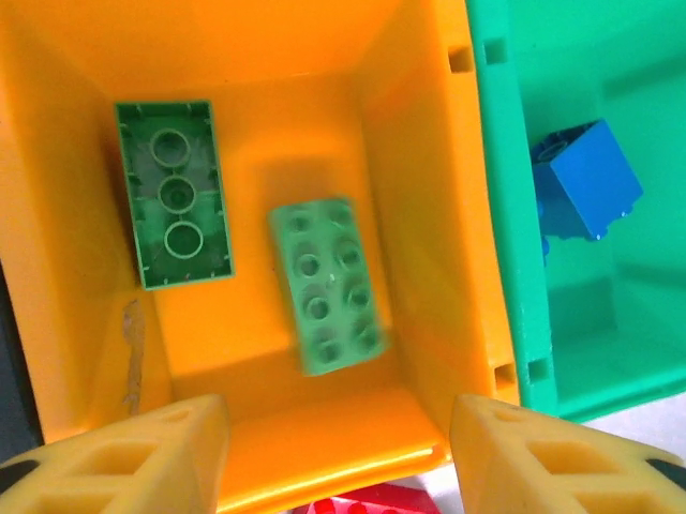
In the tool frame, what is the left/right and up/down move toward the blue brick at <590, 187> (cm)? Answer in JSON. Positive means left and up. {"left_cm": -10.1, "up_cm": 2.4}
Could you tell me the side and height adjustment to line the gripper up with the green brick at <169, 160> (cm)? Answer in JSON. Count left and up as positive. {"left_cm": 5.9, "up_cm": 3.9}
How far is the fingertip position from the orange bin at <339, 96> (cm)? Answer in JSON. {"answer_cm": 13.0}
